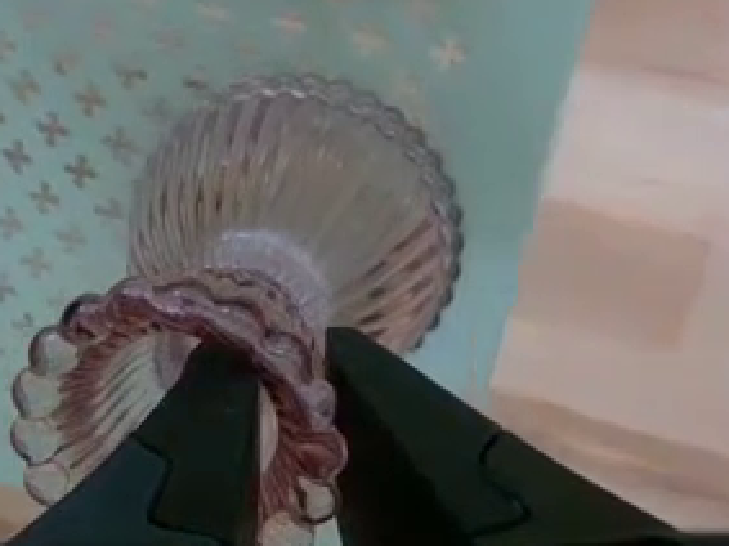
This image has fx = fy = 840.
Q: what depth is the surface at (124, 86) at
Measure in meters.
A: 0.172 meters
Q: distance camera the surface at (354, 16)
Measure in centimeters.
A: 16.5 centimeters
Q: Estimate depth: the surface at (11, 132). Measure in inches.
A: 7.0 inches
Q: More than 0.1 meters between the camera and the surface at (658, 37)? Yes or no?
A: yes
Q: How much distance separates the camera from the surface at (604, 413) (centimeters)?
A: 32.6 centimeters
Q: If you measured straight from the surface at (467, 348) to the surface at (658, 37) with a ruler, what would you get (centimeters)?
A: 16.2 centimeters
